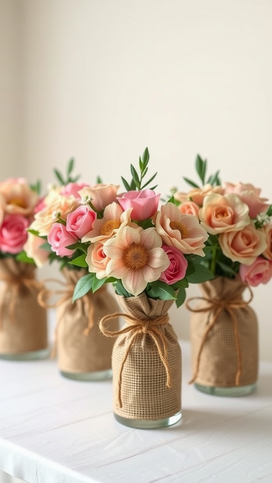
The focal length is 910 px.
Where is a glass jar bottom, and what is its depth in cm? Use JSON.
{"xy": [148, 422], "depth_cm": 105.9}
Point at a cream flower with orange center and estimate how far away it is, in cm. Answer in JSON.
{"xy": [135, 258], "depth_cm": 99.5}
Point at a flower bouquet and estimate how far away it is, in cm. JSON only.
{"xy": [141, 291], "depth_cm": 99.6}
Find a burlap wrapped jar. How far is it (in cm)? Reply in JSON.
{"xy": [145, 364], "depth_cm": 105.2}
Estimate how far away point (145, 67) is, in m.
1.536
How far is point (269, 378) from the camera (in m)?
1.269
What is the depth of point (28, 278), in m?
1.381
